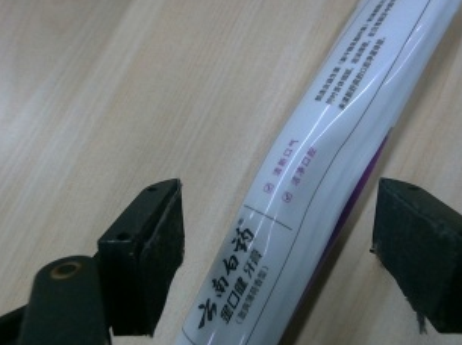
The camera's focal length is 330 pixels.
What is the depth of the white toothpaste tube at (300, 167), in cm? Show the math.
Real size ≈ 3.2 cm
Endpoints: (270, 151), (352, 195)
Size in the image = sqrt((352 - 270)^2 + (195 - 151)^2) = 93 px
Distance = focal length * real size / size in the image = 330 * 3.2 / 93 = 11.4 cm
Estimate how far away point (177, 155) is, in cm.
14.8
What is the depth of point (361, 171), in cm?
11.4
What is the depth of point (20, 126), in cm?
17.0
